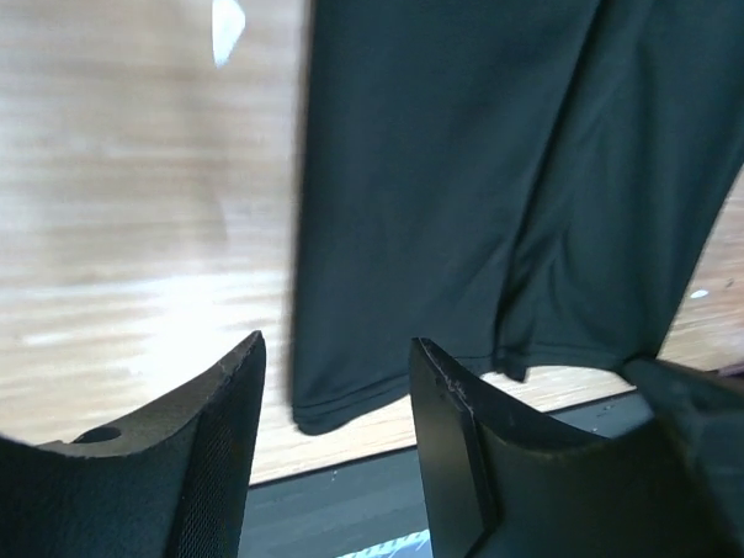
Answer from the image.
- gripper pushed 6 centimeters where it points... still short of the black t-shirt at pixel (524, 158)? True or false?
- True
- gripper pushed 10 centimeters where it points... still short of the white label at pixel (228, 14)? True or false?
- False
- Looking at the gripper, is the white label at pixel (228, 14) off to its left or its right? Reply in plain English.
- To center on the white label at pixel (228, 14), the arm must translate left.
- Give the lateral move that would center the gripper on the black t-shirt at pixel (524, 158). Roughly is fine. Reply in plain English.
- The lateral offset of the black t-shirt at pixel (524, 158) from the gripper fingertips is 8 centimeters to the right.
